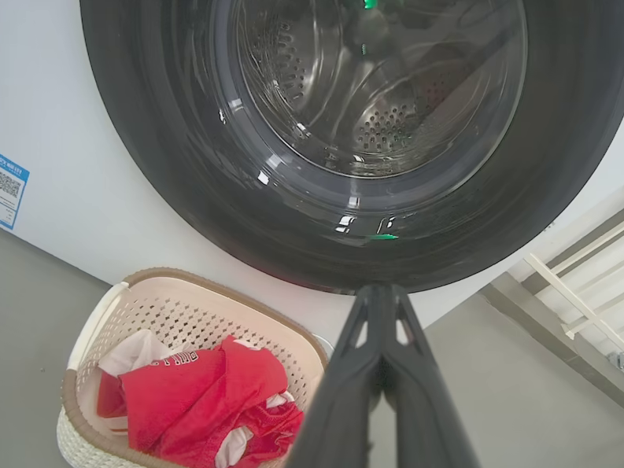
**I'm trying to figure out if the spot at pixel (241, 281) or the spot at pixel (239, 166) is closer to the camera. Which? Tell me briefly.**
The closer one is the spot at pixel (239, 166).

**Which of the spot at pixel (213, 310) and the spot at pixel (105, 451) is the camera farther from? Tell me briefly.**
The spot at pixel (213, 310) is more distant.

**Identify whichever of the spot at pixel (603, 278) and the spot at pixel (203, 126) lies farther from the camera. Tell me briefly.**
It would be the spot at pixel (603, 278).

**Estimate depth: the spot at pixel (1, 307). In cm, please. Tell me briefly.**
Somewhere near 49.8cm.

